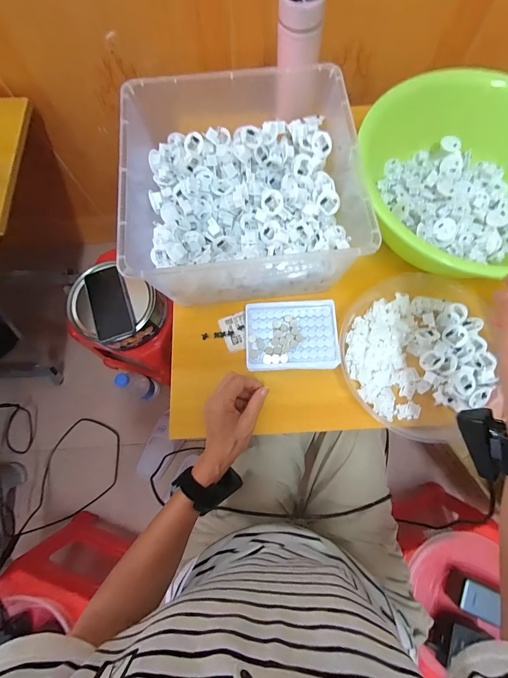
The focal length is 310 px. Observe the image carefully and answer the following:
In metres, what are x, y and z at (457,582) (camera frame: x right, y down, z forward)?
(0.381, 0.456, 0.549)

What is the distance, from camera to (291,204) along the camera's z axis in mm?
468

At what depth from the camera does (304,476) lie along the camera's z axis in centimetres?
51.5

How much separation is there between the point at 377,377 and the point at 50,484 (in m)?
0.897

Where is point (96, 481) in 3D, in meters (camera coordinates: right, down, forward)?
(-0.438, 0.401, 0.877)

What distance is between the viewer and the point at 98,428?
935 millimetres

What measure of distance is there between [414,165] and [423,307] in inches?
10.32

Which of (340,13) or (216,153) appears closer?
(216,153)

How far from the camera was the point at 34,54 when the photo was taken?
2.245ft

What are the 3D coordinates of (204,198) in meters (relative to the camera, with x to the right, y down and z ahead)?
(-0.073, -0.212, 0.485)

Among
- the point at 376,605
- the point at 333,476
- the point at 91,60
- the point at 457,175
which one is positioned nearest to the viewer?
the point at 376,605

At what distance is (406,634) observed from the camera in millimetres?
372

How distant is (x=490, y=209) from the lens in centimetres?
48.7

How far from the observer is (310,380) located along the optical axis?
0.459 meters

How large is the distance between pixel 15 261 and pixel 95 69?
1.744ft

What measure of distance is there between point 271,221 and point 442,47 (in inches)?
19.86

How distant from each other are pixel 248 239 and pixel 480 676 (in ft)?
1.614

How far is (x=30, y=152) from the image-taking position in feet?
2.516

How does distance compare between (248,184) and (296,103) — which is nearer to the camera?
(248,184)

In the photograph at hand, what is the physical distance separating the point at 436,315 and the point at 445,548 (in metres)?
0.451

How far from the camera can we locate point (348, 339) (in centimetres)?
45.6

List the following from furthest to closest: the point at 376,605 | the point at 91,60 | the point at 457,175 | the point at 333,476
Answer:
1. the point at 91,60
2. the point at 457,175
3. the point at 333,476
4. the point at 376,605
